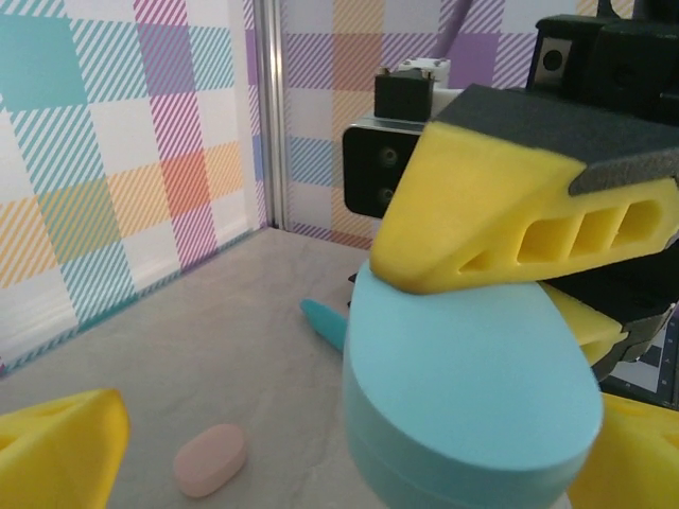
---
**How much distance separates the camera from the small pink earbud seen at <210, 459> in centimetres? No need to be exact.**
about 32 centimeters

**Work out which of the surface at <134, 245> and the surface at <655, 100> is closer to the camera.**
the surface at <655, 100>

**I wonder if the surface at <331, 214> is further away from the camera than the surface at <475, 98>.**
yes

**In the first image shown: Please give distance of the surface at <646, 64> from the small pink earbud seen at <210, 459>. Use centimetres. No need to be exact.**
about 35 centimeters

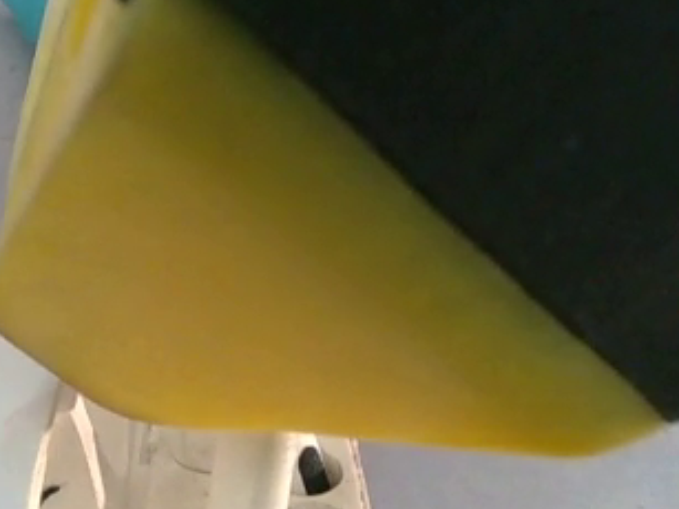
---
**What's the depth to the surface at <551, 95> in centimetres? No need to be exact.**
about 3 centimeters

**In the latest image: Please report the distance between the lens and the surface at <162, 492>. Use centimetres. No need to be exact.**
about 7 centimeters

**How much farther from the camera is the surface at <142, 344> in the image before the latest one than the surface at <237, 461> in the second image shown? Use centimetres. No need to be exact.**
42 centimeters

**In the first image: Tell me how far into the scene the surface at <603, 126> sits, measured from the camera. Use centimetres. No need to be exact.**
about 8 centimeters

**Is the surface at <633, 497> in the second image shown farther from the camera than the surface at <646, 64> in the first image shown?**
yes

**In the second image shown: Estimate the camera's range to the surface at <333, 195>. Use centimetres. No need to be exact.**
about 3 centimeters

